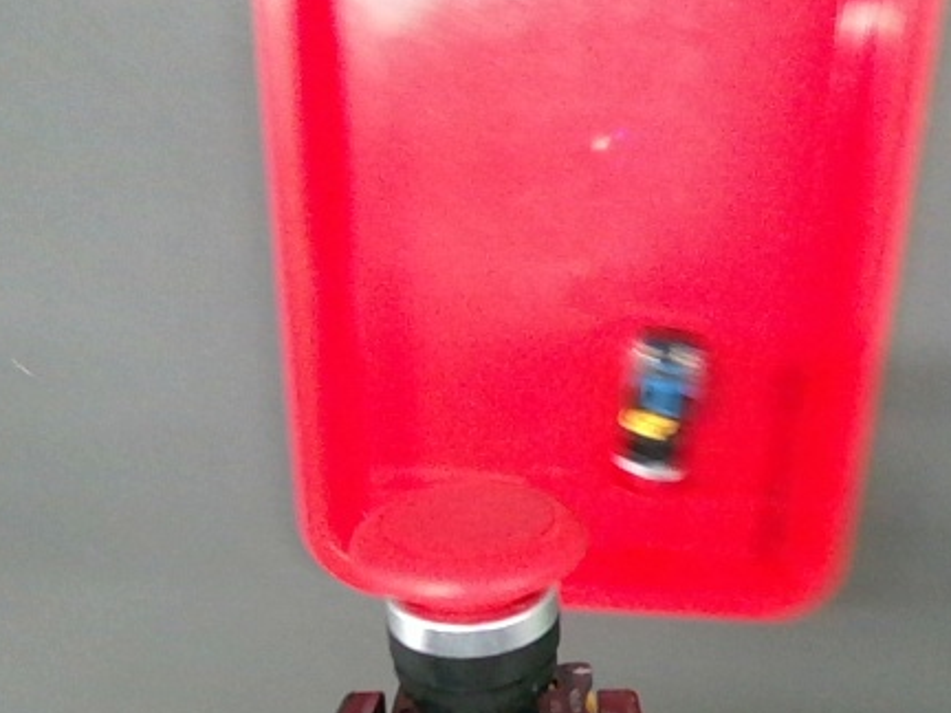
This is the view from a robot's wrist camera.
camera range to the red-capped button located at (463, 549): 5.4 inches
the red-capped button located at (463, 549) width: 1.4 inches
